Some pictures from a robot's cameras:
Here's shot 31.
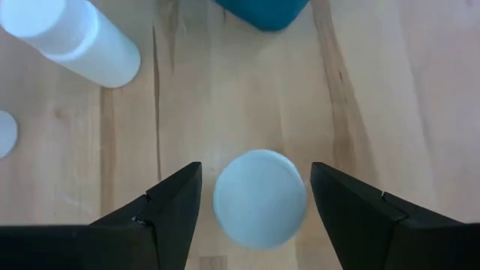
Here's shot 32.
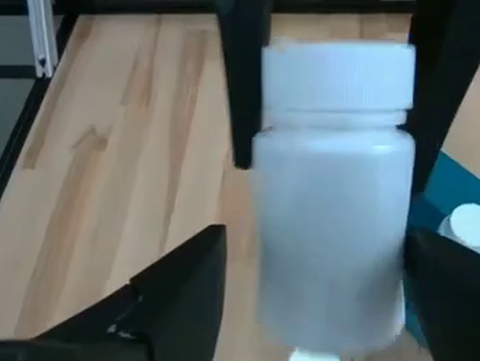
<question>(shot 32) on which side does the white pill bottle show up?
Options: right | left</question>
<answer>right</answer>
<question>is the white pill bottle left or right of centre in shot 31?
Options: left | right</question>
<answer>left</answer>
